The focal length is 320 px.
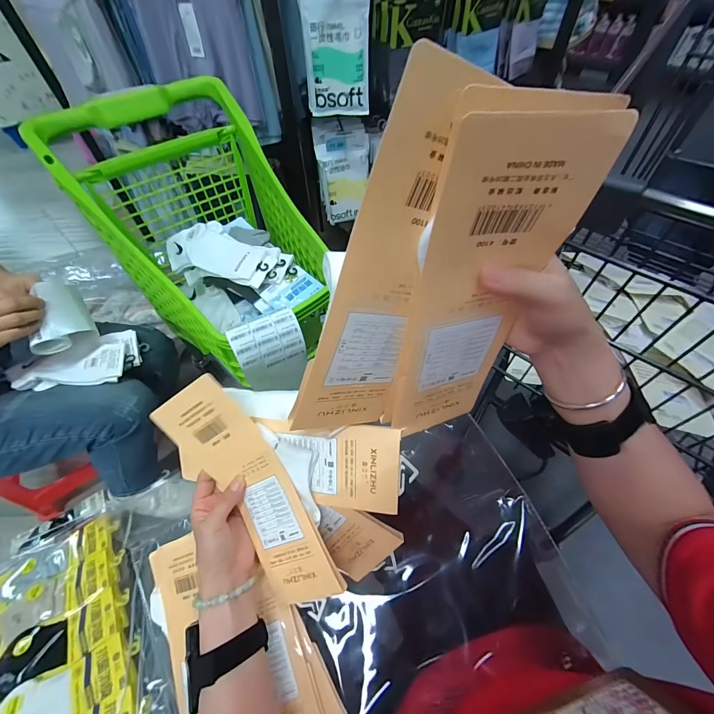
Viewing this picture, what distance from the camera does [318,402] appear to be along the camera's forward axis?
0.855 feet

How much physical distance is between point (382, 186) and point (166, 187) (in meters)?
0.718

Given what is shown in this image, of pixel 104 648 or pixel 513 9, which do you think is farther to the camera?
pixel 513 9

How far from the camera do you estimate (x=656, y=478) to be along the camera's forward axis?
271 millimetres

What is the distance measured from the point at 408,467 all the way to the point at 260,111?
2.992ft

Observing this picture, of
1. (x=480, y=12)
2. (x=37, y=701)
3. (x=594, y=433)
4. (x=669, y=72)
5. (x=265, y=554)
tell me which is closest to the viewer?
(x=594, y=433)

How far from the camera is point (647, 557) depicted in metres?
0.288

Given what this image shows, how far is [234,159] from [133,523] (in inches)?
34.30

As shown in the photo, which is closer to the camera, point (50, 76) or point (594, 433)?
point (594, 433)

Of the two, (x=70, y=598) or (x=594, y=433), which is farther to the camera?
(x=70, y=598)

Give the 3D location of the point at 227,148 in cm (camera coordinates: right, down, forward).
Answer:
(-28.1, -45.0, 69.7)

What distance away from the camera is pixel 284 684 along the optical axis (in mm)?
336

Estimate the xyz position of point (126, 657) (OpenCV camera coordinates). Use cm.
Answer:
(-41.1, 53.8, 57.0)

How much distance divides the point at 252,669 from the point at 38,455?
2.012 ft

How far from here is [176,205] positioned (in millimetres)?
702

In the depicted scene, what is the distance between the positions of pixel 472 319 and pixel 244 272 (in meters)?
0.471

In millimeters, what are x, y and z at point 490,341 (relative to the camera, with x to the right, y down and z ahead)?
(107, -13, 260)

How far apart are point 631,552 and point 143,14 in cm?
127.1

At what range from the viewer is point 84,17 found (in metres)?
0.778

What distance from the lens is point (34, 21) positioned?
0.893 meters

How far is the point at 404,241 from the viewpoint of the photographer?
0.181 m

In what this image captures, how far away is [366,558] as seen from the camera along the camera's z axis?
1.192 ft

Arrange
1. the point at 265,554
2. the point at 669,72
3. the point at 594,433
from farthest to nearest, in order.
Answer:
the point at 669,72 > the point at 265,554 > the point at 594,433
